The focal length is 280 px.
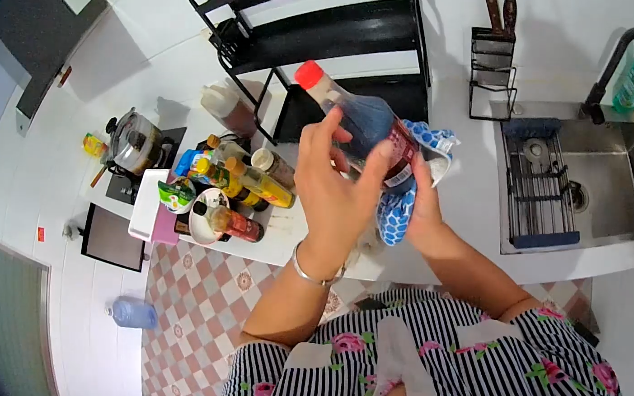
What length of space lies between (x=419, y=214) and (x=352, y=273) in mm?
359

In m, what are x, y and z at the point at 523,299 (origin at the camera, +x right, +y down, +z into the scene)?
(0.307, 0.174, 0.322)

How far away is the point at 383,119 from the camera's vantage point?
301 mm

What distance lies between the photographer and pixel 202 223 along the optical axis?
2.682 feet

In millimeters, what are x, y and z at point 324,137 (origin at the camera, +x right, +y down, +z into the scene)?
(6, -58, 262)

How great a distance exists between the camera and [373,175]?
248mm

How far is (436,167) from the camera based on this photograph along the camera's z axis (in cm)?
33.8

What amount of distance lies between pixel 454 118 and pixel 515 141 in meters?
0.20

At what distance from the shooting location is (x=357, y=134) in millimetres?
304

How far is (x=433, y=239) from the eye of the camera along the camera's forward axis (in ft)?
1.20

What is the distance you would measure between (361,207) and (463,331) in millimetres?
195

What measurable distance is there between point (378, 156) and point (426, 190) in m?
0.13

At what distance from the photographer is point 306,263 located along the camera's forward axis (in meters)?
0.29

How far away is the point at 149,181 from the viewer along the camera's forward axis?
92.9cm

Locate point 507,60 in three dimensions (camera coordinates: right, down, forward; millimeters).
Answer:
(502, -354, 544)

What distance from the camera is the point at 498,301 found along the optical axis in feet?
1.09
